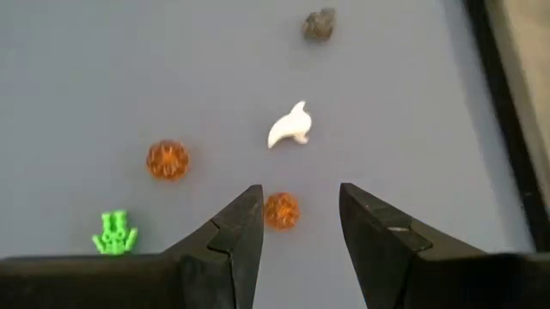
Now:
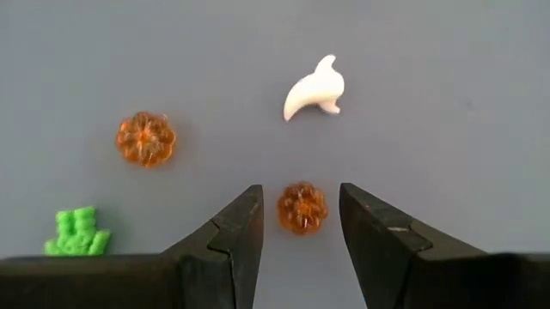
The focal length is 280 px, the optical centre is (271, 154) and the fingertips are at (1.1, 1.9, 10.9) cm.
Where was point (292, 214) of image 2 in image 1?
[274, 216]
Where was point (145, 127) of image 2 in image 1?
[169, 151]
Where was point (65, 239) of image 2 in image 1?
[108, 234]
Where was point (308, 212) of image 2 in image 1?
[287, 215]
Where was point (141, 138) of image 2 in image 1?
[165, 159]
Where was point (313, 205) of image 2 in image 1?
[290, 210]
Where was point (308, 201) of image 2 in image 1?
[286, 206]
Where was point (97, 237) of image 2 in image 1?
[132, 233]
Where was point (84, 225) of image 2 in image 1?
[122, 223]
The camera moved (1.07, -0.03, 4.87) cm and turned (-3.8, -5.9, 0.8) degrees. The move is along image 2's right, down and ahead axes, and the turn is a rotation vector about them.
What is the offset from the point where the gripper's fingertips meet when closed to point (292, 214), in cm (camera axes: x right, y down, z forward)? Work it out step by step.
Same point in image 1: (274, 216)
Lens distortion: small
With the camera's turn undone = (274, 216) rotated by (3.8, 5.9, -0.8) degrees = (303, 197)
Disparity in y = 197 - 214 = -17 px
Pixels from centre = 197 - 154 = 43 px
Depth = (focal length * move down - pixels from centre * move ahead) / disparity = (280 * (-0.03) - 43 * 4.87) / (-17) = (-8.4 - 209.41) / (-17) = -217.81 / (-17) = 12.8 cm
Right of the camera = (x - centre x) * depth / focal length = (292 - 271) * 12.8 / 280 = 1.0 cm
Down from the camera = (y - centre y) * depth / focal length = (214 - 154) * 12.8 / 280 = 2.7 cm
From the fingertips = (right, down, depth) - fingertips = (1.0, 2.7, 12.8) - (1.1, 1.9, 10.9) = (-0.1, 0.8, 1.9) cm
Between the fingers? maybe
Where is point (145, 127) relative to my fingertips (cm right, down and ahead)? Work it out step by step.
Same point in image 1: (169, 151)
Lens distortion: small
With the camera's turn undone = (169, 151) rotated by (3.8, 5.9, -0.8) degrees = (200, 134)
Disparity in x = 200 - 145 = 55 px
Pixels from centre = 200 - 271 = -71 px
Depth = (focal length * move right - pixels from centre * move ahead) / disparity = (280 * 1.07 - (-71) * 4.87) / 55 = (299.6 - (-345.77)) / 55 = 645.37 / 55 = 11.7 cm
Right of the camera = (x - centre x) * depth / focal length = (145 - 271) * 11.7 / 280 = -5.3 cm
Down from the camera = (y - centre y) * depth / focal length = (127 - 154) * 11.7 / 280 = -1.1 cm
From the fingertips = (right, down, depth) - fingertips = (-5.3, -1.1, 11.7) - (1.1, 1.9, 10.9) = (-6.4, -3.0, 0.8) cm
Between the fingers? no
